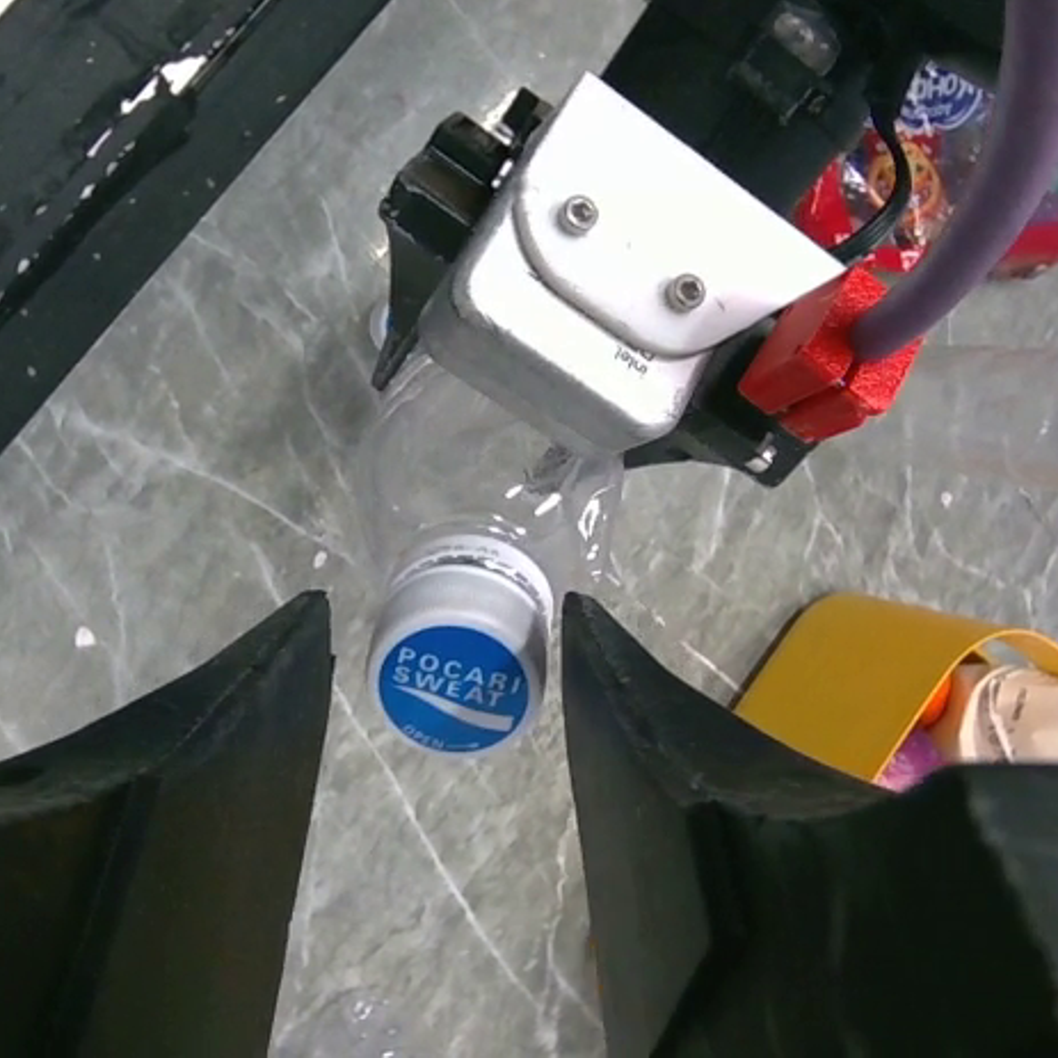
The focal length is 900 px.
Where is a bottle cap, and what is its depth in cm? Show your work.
Pixel: (460, 640)
Edge pixels: (448, 753), (470, 535)
Span in pixels = √((470 - 448)² + (753 - 535)²) = 219 px
Actual span ≈ 3.7 cm
Depth = focal length · actual span / span in pixels = 900 · 3.7 / 219 = 15.2 cm
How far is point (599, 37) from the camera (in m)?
0.42
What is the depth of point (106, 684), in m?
0.39
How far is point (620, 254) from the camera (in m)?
0.13
